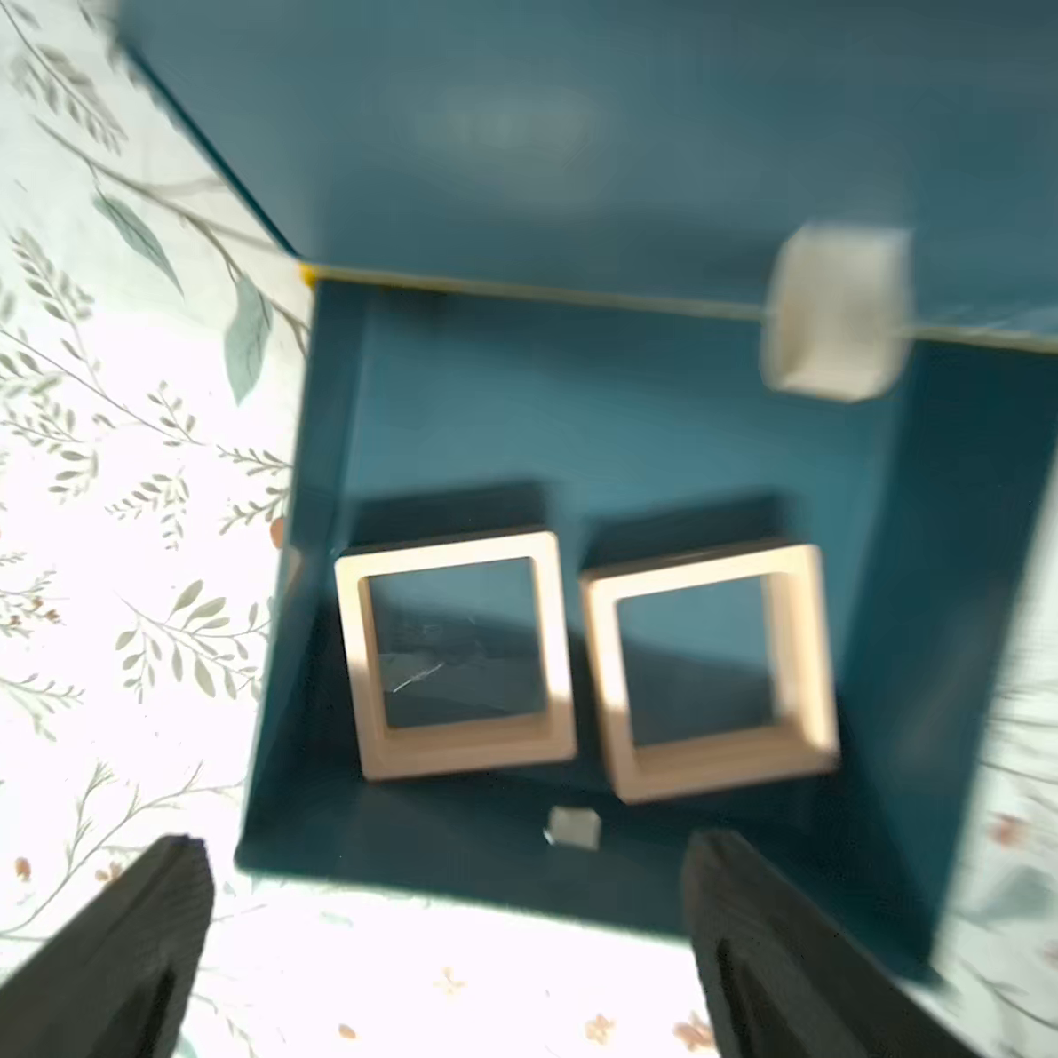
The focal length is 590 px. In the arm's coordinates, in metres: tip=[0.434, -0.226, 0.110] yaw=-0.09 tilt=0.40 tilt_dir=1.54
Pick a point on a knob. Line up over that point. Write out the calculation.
Knob: pixel (568, 825)
Spot straight below the gripper: (471, 660)
Offset right in the image ≈ 0.030 m
Offset up in the image ≈ -0.042 m
Image right, in the arm's axes = (cos(yaw), sin(yaw)) = (cos(-0.09), sin(-0.09)) = (0.996, -0.090)
Image up, in the arm's axes = (-sin(yaw), cos(yaw)) = (0.090, 0.996)
Move = offset right · image right + offset up · image up = 0.030 · (0.996, -0.090) + (-0.042) · (0.090, 0.996) = (0.026, -0.045) m
Goal = tip + move = (0.434, -0.226) + (0.026, -0.045) = (0.460, -0.271) m
Length of the move = √(0.026² + (-0.045)²) = 0.052 m
Lined up already (within 0.02 m)? 0.052 ≥ 0.02, so no
